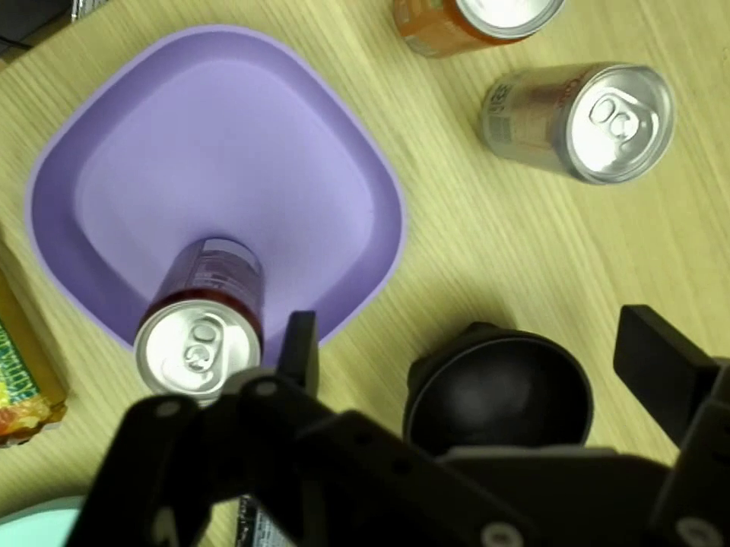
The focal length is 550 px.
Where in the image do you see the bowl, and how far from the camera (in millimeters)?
(506,391), 387 millimeters

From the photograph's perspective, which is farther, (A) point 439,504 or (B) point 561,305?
(B) point 561,305

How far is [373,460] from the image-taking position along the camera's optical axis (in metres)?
0.084

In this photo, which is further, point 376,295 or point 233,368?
point 376,295

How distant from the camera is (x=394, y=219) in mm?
332

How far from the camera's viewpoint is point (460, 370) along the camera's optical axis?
0.374m

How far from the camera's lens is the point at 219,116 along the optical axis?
31.7 cm

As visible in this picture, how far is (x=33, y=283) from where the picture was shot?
32.9 cm

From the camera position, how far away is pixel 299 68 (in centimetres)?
29.4

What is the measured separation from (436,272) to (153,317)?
0.634 ft

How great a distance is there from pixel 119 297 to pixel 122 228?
0.041 metres

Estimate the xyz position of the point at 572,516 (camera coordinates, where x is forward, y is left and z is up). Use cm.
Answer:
(8.1, -3.0, -3.5)

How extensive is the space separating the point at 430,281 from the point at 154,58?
0.211 meters

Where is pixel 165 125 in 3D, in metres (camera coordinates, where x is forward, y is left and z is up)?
(0.314, 0.113, 0.084)

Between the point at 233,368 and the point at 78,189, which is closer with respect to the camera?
the point at 233,368

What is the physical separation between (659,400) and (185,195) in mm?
271

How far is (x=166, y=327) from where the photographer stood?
241mm

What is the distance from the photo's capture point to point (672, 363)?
0.131 meters
